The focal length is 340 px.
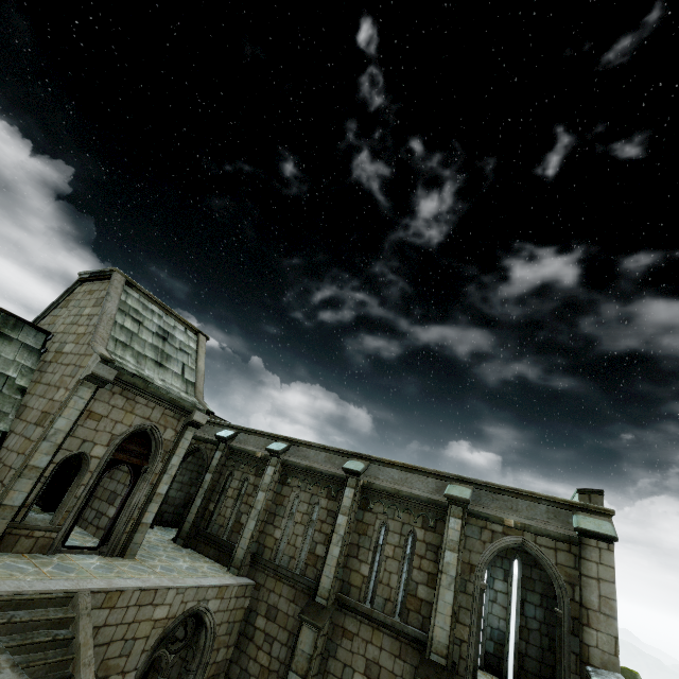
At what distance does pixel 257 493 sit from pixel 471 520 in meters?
8.14

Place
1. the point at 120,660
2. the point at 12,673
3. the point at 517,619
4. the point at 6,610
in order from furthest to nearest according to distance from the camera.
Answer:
the point at 517,619 → the point at 120,660 → the point at 6,610 → the point at 12,673

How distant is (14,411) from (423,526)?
12.9 m

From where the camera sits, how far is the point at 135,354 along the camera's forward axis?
1123cm

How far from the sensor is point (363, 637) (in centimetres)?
1024

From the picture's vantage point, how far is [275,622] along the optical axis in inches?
450

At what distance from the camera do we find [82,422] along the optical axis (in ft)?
30.8

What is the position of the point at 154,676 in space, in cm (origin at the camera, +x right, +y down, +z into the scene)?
(-661, 1203, 1212)

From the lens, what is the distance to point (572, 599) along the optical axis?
28.6 ft

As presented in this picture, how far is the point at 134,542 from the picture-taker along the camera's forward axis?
1062cm

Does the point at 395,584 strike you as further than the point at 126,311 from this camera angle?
No

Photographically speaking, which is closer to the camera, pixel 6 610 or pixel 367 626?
pixel 6 610

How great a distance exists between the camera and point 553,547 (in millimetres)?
9391

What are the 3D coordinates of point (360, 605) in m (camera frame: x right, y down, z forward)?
(0.65, 8.29, 10.59)

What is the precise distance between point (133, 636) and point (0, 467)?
5452 mm

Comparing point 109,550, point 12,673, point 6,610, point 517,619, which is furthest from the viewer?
point 517,619

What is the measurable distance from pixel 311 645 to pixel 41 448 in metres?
9.34

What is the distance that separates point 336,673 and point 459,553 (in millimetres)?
5092

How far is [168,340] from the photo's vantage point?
13117 mm

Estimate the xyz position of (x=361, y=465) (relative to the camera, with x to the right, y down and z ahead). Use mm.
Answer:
(806, 4661, 12586)

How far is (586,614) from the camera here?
324 inches

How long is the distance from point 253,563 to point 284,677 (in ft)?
11.6

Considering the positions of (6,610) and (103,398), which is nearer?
(6,610)
